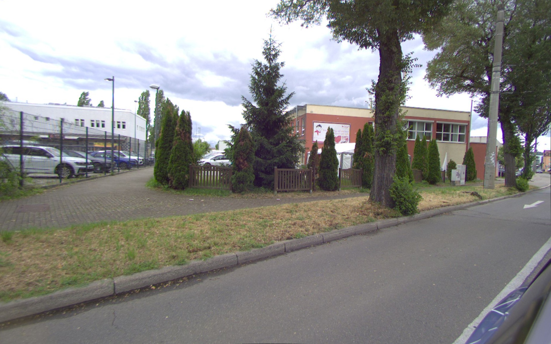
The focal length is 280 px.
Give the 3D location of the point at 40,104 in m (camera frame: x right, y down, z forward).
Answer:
(-46.52, -12.34, 57.16)

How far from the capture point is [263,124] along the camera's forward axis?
1387 cm

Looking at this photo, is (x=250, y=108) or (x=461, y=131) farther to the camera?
(x=461, y=131)

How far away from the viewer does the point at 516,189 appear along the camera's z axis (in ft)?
59.4

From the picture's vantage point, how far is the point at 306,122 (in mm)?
28870

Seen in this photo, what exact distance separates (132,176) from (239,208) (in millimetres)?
12044

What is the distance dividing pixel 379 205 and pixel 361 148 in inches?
312

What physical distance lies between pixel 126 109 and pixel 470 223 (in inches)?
2577

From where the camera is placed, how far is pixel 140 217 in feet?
20.2

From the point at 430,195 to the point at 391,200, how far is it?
5472 mm

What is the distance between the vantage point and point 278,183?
12.4m

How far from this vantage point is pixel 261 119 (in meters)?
13.9

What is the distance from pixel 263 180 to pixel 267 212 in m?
5.60

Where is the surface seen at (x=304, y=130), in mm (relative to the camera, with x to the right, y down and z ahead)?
(3349, -3816, 29061)

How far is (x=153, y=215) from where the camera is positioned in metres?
7.19

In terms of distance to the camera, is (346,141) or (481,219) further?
(346,141)

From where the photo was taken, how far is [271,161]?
12.5 meters

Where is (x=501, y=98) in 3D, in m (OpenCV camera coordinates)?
(14.13, -4.17, 17.54)

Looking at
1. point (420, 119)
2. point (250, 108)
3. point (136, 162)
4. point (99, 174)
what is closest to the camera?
point (250, 108)

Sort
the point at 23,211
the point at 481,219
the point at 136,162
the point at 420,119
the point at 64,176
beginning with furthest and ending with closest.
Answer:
the point at 420,119 → the point at 136,162 → the point at 64,176 → the point at 481,219 → the point at 23,211

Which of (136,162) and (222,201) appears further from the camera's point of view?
(136,162)

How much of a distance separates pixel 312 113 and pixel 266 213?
2314cm

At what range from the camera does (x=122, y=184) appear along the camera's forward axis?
44.4ft
